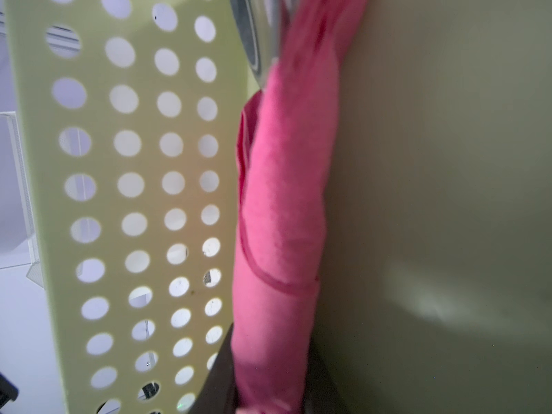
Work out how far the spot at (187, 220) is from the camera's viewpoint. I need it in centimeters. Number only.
9.8
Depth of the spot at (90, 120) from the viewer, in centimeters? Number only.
7.7
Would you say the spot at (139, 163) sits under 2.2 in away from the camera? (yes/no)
No.
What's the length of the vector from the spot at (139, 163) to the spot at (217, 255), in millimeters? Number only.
49
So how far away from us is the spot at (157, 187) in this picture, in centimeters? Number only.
9.0
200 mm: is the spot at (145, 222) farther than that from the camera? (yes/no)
No.
